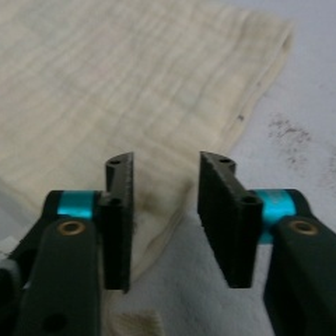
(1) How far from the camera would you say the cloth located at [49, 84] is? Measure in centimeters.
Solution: 14.1 centimeters
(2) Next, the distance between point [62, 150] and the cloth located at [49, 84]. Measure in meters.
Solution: 0.040 meters
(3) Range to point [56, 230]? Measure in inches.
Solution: 2.5 inches
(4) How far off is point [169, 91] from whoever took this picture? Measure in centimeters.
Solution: 14.3 centimeters
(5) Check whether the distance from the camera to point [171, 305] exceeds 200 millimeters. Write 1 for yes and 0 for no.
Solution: 0
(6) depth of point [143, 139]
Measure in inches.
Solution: 5.0 inches
